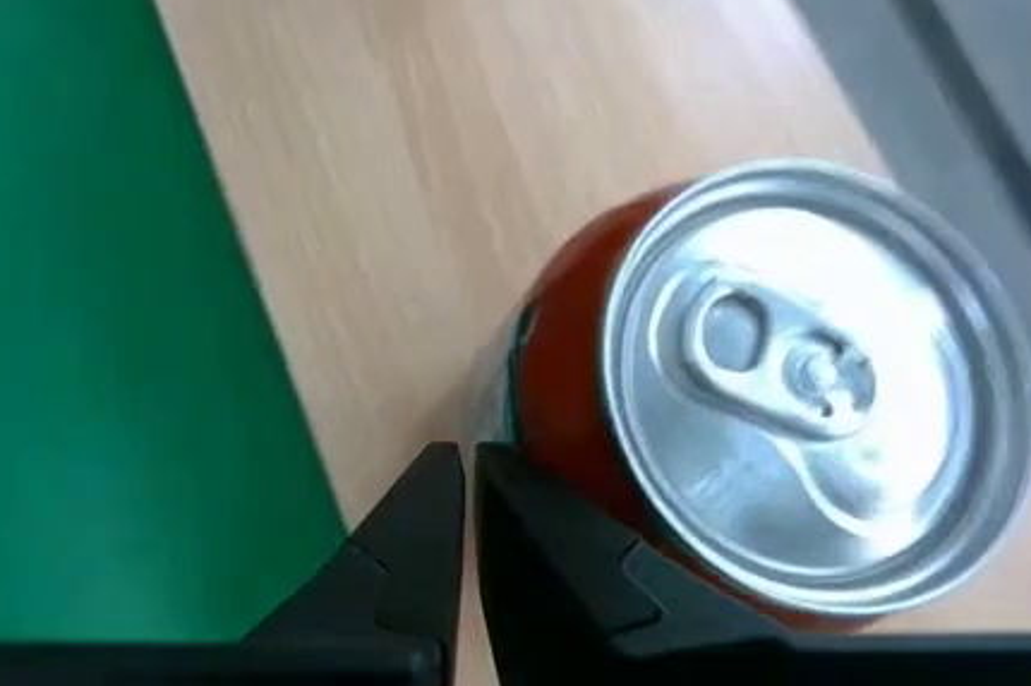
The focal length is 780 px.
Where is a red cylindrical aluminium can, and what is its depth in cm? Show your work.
Position in the image: (778, 392)
Endpoints: (578, 235), (1009, 522)
Span in pixels = sqrt((1009 - 578)^2 + (522 - 235)^2) = 518 px
Actual span: about 6.4 cm
Distance from the camera = focal length * actual span / span in pixels = 780 * 6.4 / 518 = 9.6 cm
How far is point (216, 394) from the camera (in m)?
0.249
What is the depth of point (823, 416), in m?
0.093
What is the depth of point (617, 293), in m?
0.094
